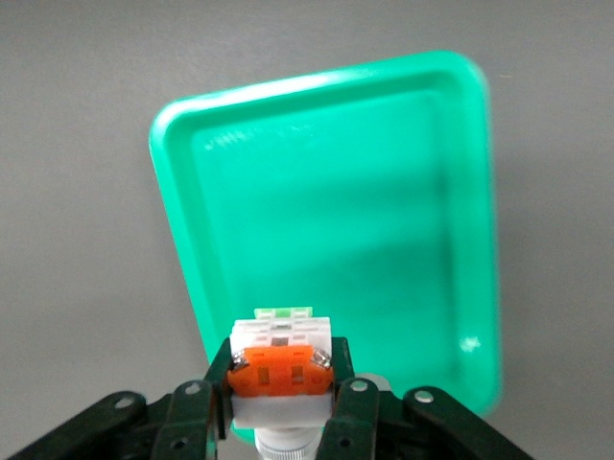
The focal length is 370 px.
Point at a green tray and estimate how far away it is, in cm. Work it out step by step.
Location: (331, 191)
Edges: (176, 249), (494, 230)
Span in pixels = sqrt((494 - 176)^2 + (249 - 230)^2) = 319 px
Real span ≈ 26.3 cm
Depth = focal length * real span / span in pixels = 370 * 26.3 / 319 = 30.5 cm
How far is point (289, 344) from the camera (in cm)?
13.5
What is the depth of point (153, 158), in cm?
29.3
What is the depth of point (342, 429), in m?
0.090
